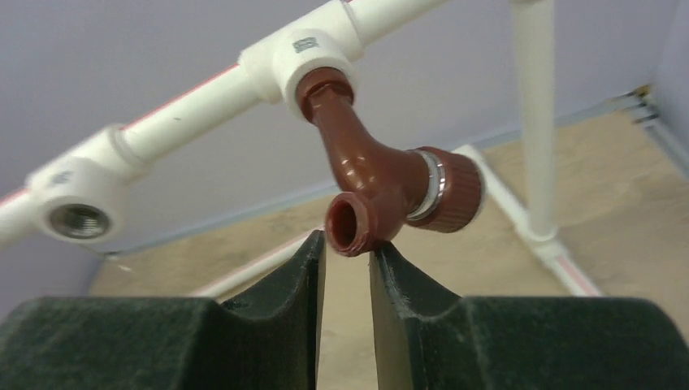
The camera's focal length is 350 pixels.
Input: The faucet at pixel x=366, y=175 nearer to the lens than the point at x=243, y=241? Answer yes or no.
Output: yes
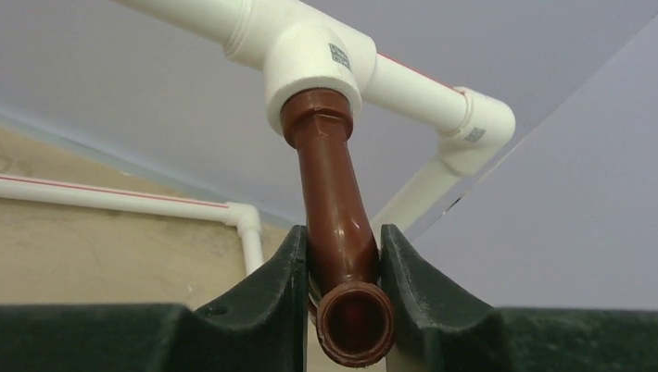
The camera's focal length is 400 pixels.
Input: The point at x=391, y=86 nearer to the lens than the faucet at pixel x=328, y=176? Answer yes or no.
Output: no
